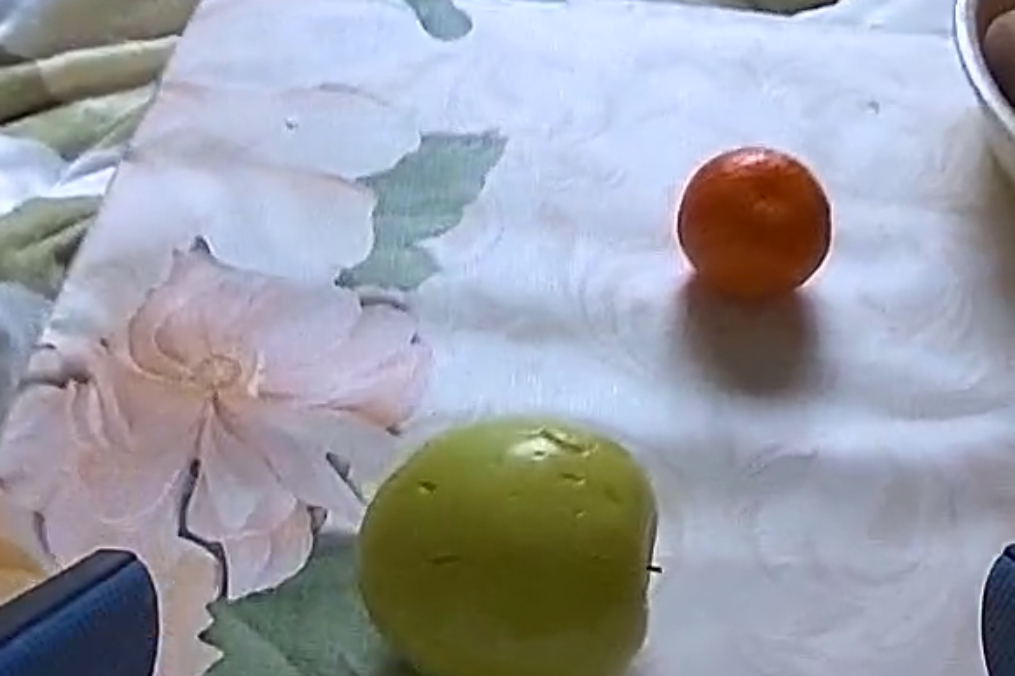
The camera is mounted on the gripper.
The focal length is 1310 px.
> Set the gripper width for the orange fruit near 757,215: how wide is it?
3.7 centimetres
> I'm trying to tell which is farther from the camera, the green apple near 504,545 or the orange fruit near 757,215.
the orange fruit
